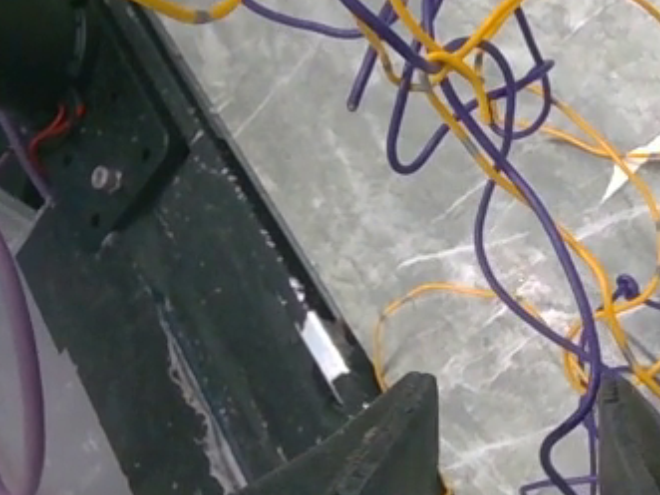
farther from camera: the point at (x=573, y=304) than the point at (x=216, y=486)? No
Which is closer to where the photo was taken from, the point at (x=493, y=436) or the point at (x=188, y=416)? The point at (x=493, y=436)
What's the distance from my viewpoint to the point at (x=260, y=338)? 0.352 m
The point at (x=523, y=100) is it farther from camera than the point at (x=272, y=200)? No
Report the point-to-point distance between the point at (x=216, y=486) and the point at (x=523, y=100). 0.188 m
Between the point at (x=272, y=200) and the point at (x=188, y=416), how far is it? 0.093 m
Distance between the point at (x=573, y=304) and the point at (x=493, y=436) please 0.051 m
